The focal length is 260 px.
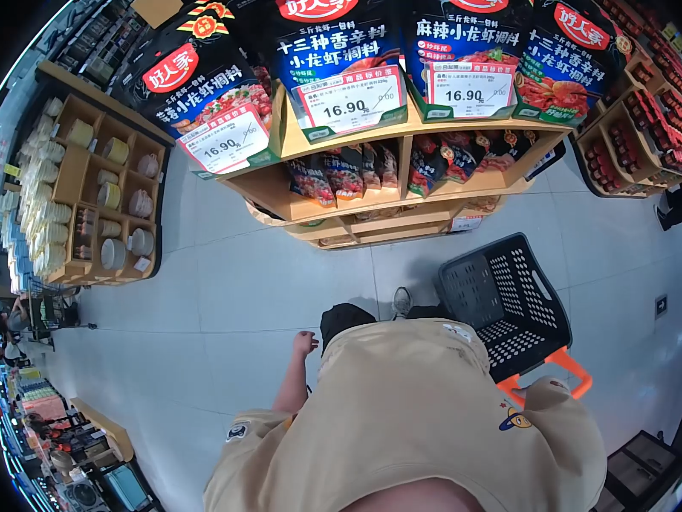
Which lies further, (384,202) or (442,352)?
(384,202)

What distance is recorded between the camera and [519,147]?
20.17 inches

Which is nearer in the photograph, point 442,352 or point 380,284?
point 442,352

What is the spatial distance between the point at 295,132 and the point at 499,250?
1060 millimetres

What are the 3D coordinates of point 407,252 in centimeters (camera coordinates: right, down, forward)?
(37.4, -2.3, 144.3)

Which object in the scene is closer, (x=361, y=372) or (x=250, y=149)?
(x=361, y=372)

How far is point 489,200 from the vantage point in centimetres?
90.3

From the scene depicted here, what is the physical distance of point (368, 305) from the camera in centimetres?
141.4

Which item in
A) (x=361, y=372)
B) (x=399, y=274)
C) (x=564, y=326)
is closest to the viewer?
(x=361, y=372)

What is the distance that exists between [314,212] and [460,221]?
620 millimetres

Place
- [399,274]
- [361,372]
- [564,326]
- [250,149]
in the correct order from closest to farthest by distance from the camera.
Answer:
[361,372] → [250,149] → [564,326] → [399,274]

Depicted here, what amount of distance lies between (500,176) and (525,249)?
0.335 metres

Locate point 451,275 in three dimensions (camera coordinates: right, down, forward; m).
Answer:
(0.580, 0.098, 1.285)

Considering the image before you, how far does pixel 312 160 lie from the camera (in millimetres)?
604

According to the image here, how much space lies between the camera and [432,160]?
0.542m

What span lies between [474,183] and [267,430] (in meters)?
0.789

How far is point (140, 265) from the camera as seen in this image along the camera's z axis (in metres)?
1.700

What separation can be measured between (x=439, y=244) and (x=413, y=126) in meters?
1.232

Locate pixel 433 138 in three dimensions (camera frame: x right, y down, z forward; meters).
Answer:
(0.190, -0.248, 0.485)

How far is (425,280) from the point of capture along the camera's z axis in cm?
135.6

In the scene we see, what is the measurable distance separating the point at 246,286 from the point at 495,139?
1477 mm

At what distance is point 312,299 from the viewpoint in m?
1.428

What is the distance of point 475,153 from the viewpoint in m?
0.534
